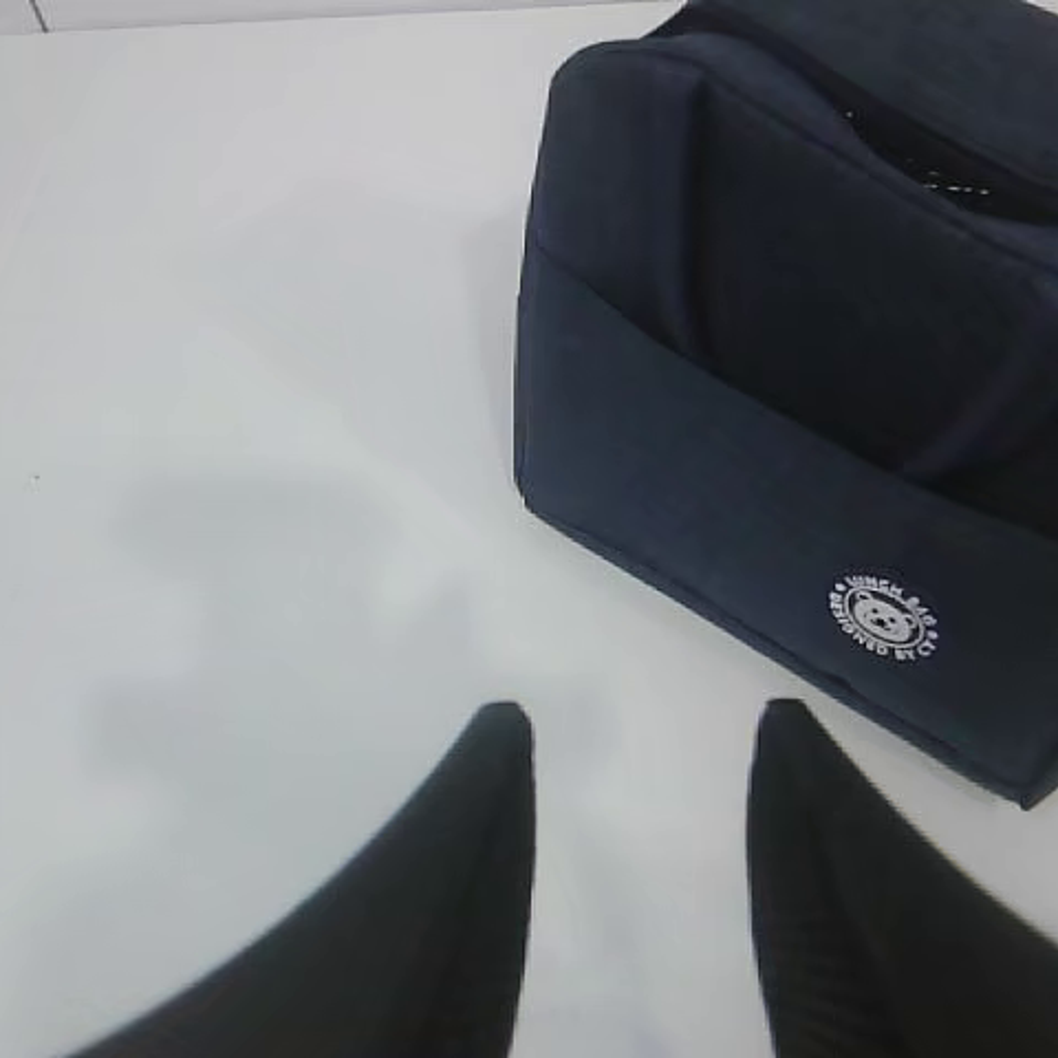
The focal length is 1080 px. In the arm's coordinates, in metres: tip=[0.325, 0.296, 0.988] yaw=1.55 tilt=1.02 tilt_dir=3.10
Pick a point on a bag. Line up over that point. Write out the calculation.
Bag: pixel (909, 375)
Where the gripper would land: (615, 1052)
Error right in the picture ≈ 0.044 m
Error up in the picture ≈ 0.080 m
Picture right, in the arm's axes = (cos(yaw), sin(yaw)) = (cos(1.55), sin(1.55)) = (0.021, 1.000)
Picture up, in the arm's axes = (-sin(yaw), cos(yaw)) = (-1.000, 0.021)
Move = error right * picture right + error up * picture up = 0.044 * (0.021, 1.000) + 0.080 * (-1.000, 0.021) = (-0.079, 0.046) m
New position = tip + move = (0.325, 0.296) + (-0.079, 0.046) = (0.246, 0.342) m
Length of the move = sqrt((-0.079)^2 + 0.046^2) = 0.091 m
Already lined up (within 0.02 m)? 0.091 >= 0.02, so no
